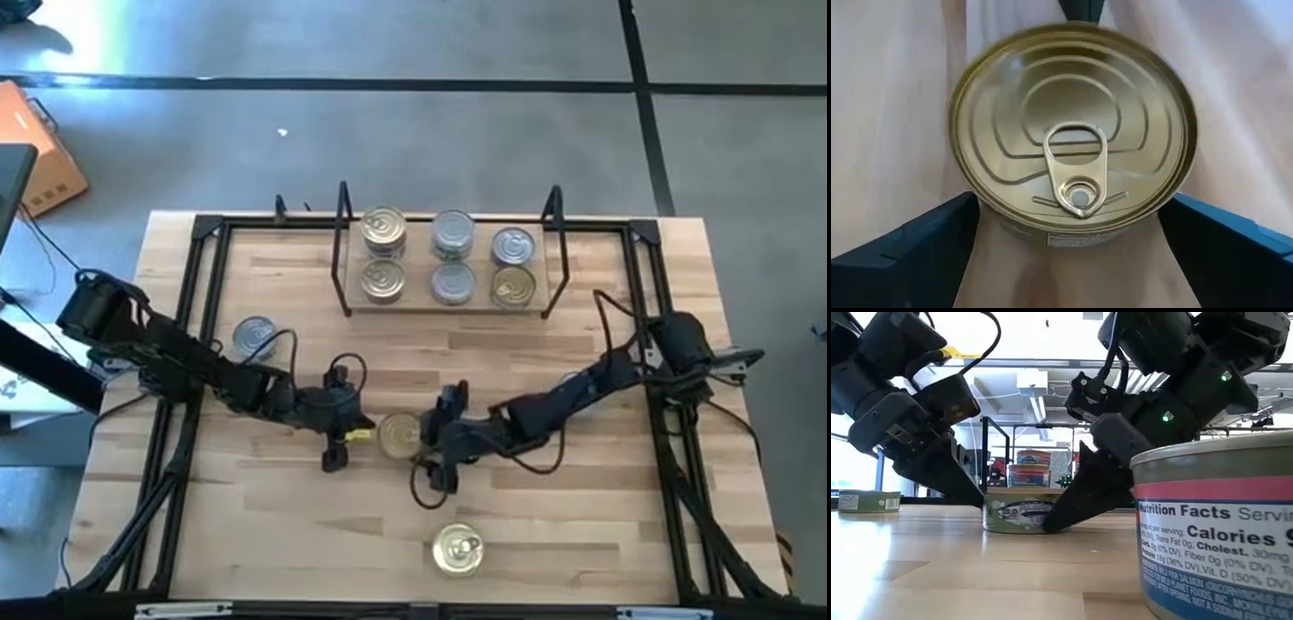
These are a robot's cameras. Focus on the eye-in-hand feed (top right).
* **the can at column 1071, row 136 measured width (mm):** 78
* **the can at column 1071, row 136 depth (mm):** 90
